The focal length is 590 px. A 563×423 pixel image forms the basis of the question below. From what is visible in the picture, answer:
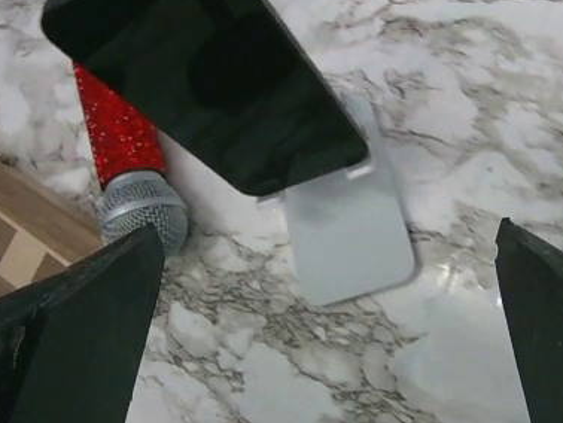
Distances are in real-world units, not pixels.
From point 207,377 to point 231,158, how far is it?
14.5 centimetres

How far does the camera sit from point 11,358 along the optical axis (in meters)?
0.093

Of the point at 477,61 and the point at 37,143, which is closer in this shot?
the point at 477,61

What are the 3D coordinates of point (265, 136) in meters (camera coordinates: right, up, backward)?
(-0.007, 0.034, -0.266)

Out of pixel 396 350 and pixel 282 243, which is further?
pixel 282 243

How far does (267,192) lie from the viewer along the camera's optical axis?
30.7cm

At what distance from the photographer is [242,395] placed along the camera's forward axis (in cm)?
34.5

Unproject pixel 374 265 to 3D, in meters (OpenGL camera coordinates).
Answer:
(0.050, -0.029, -0.314)

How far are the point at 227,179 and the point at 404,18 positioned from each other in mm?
146

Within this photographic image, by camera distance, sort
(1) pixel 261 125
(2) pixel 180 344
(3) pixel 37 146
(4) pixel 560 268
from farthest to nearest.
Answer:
1. (3) pixel 37 146
2. (2) pixel 180 344
3. (1) pixel 261 125
4. (4) pixel 560 268

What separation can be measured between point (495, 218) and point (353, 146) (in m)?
0.086

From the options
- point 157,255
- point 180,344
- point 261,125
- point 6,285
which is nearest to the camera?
point 157,255

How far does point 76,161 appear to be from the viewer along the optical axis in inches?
16.84

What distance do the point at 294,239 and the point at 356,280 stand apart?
45 millimetres

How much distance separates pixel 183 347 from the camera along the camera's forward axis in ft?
1.200

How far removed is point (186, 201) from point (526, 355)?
0.940 feet

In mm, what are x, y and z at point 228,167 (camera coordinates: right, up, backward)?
(-25, 21, -284)

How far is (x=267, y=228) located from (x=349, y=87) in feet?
0.320

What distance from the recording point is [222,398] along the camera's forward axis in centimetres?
35.0

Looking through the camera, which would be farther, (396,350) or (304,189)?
(304,189)

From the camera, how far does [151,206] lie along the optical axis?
1.114 feet

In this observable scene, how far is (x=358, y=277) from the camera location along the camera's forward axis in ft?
1.042

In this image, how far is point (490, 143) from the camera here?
0.994 feet
